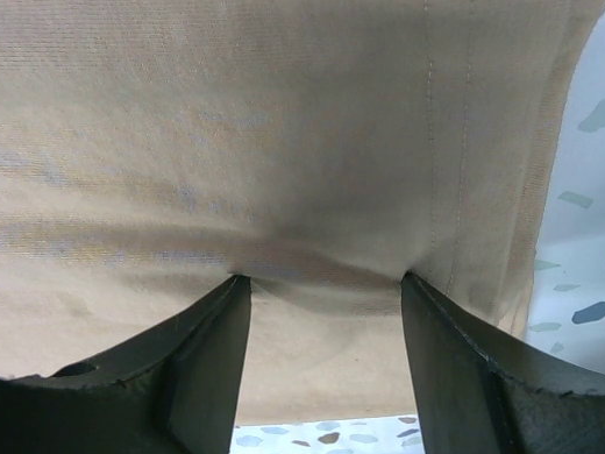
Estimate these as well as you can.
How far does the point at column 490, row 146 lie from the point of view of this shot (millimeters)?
It's about 104 millimeters away.
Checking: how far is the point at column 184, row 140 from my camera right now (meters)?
About 0.111 meters from the camera.
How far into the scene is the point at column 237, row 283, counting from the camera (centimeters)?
Depth: 13.5 centimeters.
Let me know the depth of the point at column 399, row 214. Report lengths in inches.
Maybe 4.9 inches.
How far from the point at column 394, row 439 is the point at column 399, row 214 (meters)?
Looks like 0.196 meters.
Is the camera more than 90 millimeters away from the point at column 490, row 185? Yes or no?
Yes.
